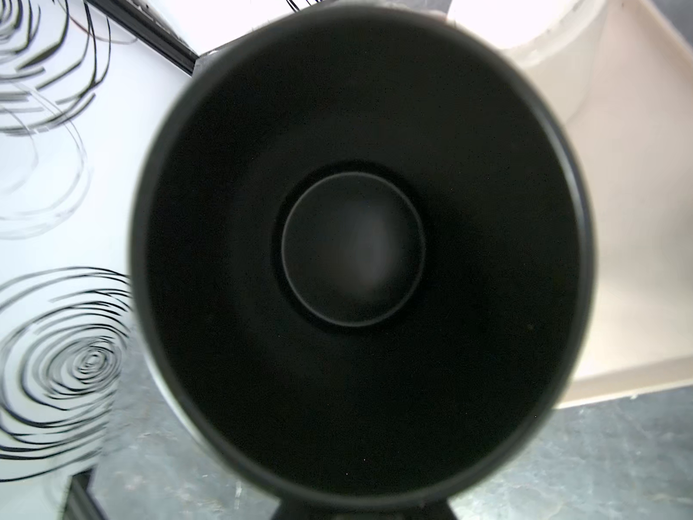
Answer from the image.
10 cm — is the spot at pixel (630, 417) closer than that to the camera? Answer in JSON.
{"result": false}
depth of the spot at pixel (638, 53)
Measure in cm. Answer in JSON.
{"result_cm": 17.9}
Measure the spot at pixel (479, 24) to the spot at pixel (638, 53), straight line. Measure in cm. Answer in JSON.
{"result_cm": 11.8}
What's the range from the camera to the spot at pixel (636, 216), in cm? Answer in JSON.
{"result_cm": 16.9}
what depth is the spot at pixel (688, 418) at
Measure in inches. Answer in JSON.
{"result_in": 5.8}
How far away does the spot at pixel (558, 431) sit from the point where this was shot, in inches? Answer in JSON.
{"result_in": 6.9}
